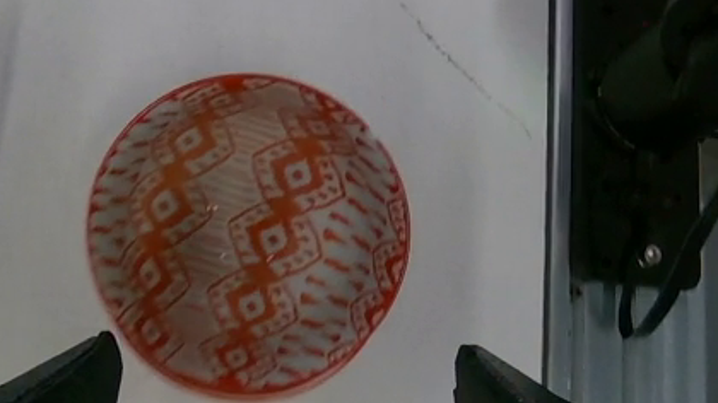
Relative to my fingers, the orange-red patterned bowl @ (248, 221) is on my left.
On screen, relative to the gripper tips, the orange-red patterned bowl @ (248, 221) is higher.
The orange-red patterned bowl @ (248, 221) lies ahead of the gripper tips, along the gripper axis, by 12 cm.
